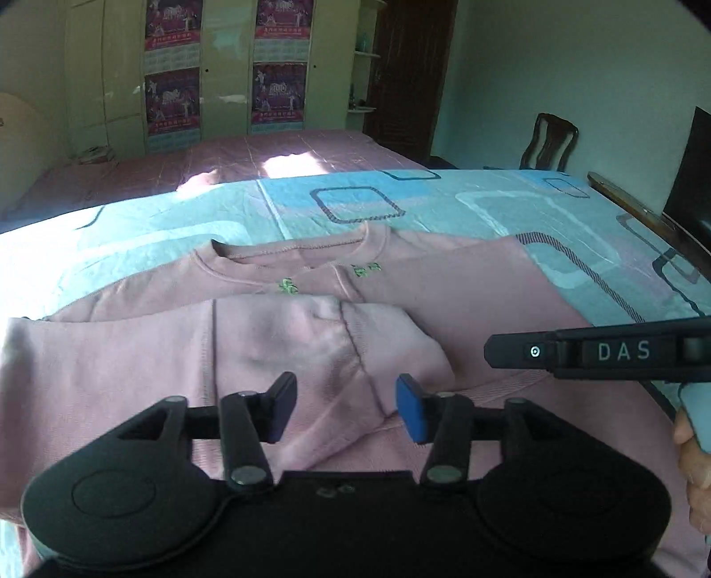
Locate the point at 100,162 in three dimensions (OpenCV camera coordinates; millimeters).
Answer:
(-1544, -873, 1483)

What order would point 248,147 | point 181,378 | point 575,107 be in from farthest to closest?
point 575,107
point 248,147
point 181,378

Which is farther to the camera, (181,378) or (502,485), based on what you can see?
(181,378)

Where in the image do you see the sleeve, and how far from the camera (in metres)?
(311, 346), 0.196 metres

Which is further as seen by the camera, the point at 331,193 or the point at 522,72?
the point at 522,72

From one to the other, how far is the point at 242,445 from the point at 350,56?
103.06 inches

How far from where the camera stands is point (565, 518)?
4.1 centimetres

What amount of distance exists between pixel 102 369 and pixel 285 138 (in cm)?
167.3

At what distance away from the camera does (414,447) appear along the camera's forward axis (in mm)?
162

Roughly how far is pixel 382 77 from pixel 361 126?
547 millimetres

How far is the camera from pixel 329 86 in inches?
80.58

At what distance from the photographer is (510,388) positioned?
19.7 cm

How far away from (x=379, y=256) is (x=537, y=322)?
155mm

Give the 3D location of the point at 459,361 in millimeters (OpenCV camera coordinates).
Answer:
(75, 39, 213)

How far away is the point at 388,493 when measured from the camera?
0.06 metres

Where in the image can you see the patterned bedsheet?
(511, 209)

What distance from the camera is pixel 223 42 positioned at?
60.63 inches

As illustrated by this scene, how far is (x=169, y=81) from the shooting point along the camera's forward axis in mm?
1563

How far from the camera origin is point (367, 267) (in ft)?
0.92
